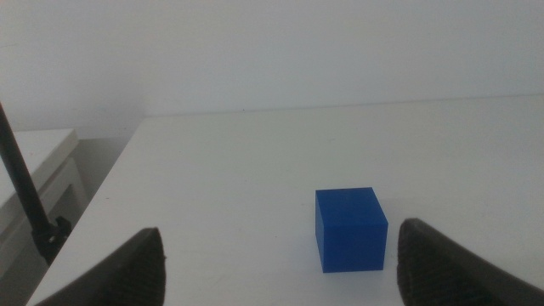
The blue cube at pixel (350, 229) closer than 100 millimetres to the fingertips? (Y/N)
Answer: N
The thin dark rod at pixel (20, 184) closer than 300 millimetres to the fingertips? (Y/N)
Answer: N
